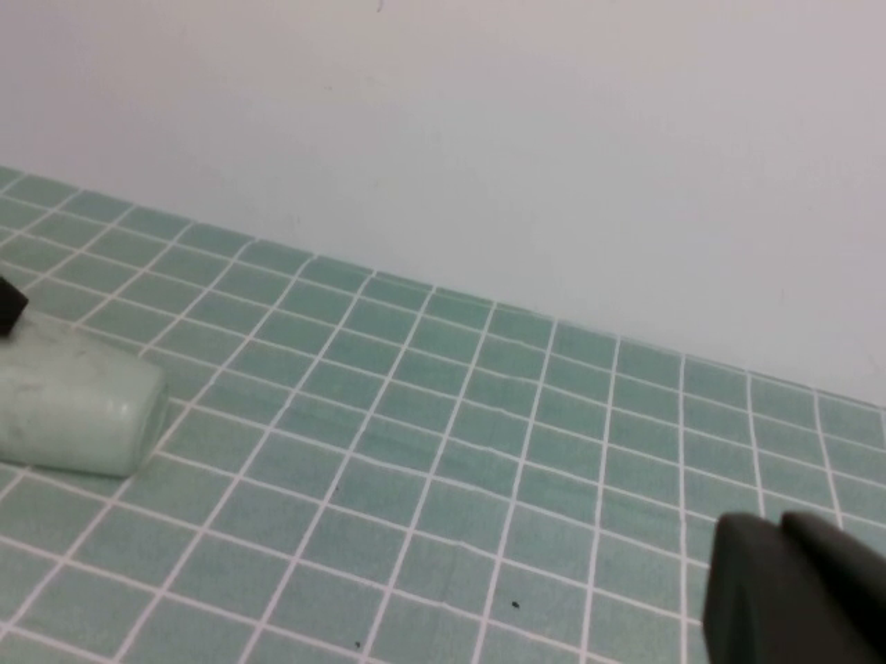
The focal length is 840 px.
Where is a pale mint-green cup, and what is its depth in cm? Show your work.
Pixel: (80, 401)
Edge pixels: (69, 470), (88, 338)
Size in the image = √((88 − 69)² + (470 − 338)²) = 133 px
Actual size ≈ 7.1 cm
Depth = focal length × actual size ÷ size in the image = 840 × 7.1 ÷ 133 = 44.8 cm
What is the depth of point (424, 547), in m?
0.44
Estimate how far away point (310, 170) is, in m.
0.62
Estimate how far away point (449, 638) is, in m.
0.39
